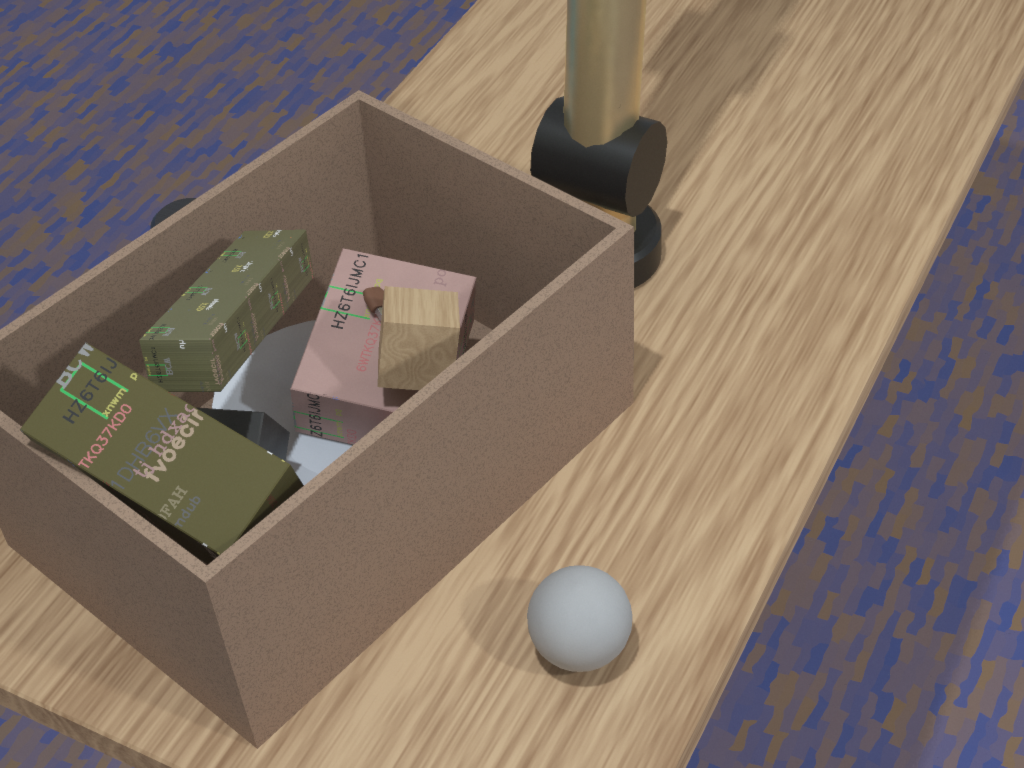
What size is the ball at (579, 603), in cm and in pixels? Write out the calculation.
True span ≈ 6.5 cm
Edge pixels: (579, 565), (579, 671)
Span in the image = 671 - 565 = 106 px
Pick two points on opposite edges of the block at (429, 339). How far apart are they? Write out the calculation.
True span ≈ 5.0 cm
Edge pixels: (380, 336), (457, 342)
Span in the image = √((457 - 380)² + (342 - 336)²) = 77 px
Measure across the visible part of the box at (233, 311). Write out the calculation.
True span ≈ 5.9 cm
Edge pixels: (199, 278), (262, 338)
Span in the image = √((262 - 199)² + (338 - 278)²) = 87 px
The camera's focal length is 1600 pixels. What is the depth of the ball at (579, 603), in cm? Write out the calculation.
Depth = focal length · true span / span in the image = 1600 · 6.5 / 106 = 98.1 cm
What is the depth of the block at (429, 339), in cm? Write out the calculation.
Depth = focal length · true span / span in the image = 1600 · 5.0 / 77 = 103.9 cm
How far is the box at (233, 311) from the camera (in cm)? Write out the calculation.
Depth = focal length · true span / span in the image = 1600 · 5.9 / 87 = 108.5 cm
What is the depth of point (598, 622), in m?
0.982
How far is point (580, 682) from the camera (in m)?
1.020
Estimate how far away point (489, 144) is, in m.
1.420
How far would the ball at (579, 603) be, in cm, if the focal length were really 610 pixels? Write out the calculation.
Depth = focal length · true span / span in the image = 610 · 6.5 / 106 = 37.4 cm
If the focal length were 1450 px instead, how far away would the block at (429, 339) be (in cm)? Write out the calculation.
Depth = focal length · true span / span in the image = 1450 · 5.0 / 77 = 94.2 cm
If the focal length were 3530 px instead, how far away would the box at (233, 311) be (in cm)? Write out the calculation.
Depth = focal length · true span / span in the image = 3530 · 5.9 / 87 = 239.4 cm
